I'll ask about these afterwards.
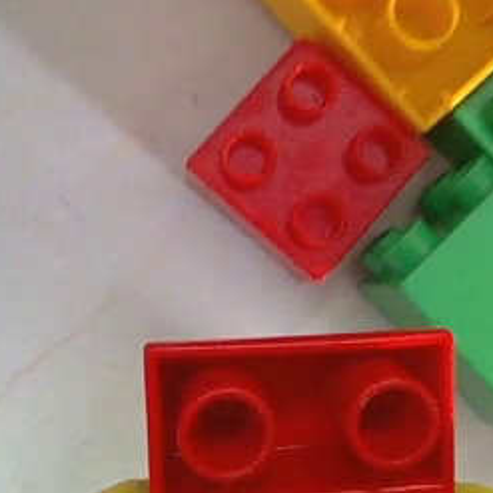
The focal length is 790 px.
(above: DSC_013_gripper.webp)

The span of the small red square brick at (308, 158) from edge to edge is 1.2 inches.
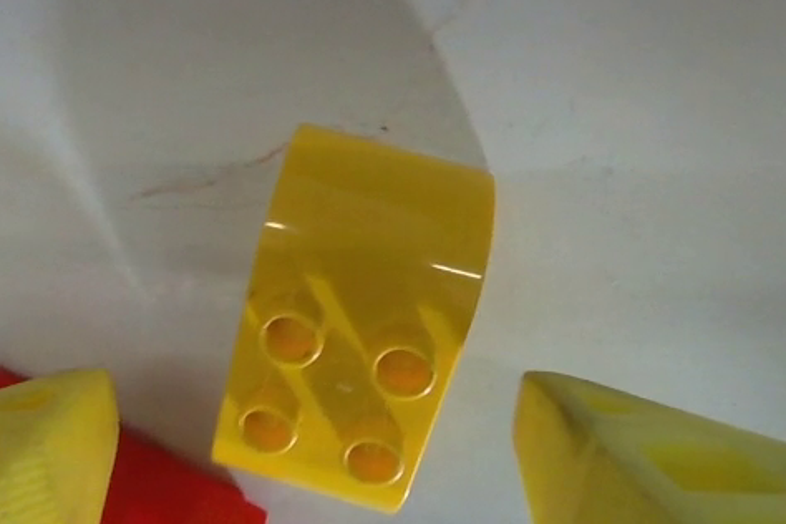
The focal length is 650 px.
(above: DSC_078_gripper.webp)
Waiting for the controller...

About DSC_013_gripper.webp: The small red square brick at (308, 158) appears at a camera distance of 5.3 inches.
